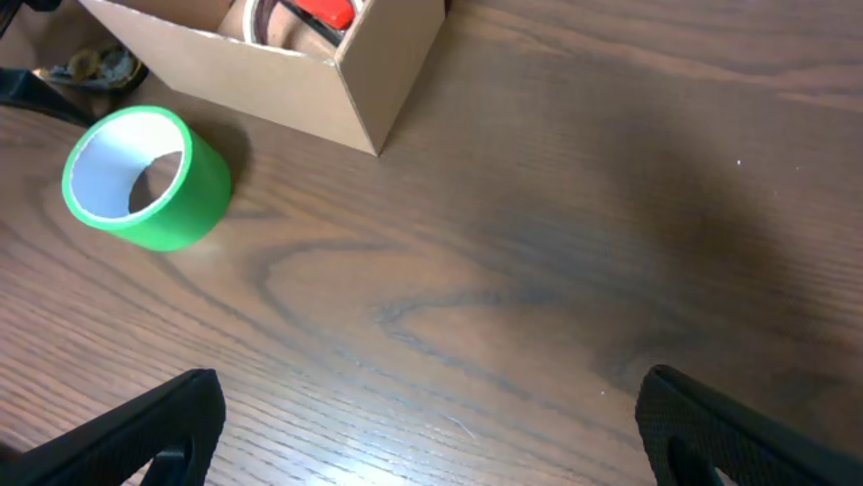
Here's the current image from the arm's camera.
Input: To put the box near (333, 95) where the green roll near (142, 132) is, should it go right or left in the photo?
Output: Left.
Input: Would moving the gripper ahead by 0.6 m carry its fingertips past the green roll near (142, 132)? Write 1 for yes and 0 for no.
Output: 1
